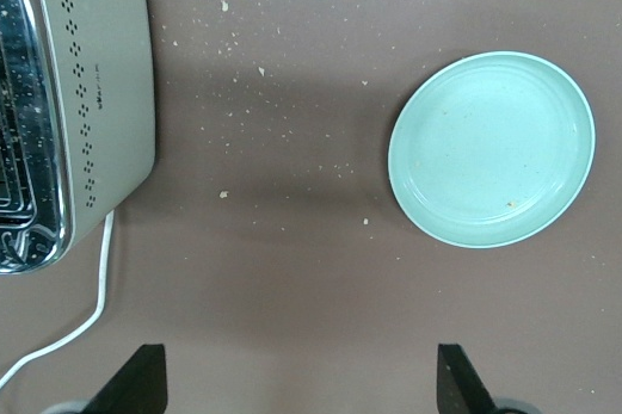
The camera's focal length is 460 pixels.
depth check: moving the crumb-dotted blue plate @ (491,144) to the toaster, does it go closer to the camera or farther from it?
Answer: Closer
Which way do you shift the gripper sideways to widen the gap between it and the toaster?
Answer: Right
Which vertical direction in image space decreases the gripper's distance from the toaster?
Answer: Up
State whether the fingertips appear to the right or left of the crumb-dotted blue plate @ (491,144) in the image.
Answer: Left
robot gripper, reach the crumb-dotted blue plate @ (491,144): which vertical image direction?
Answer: Up
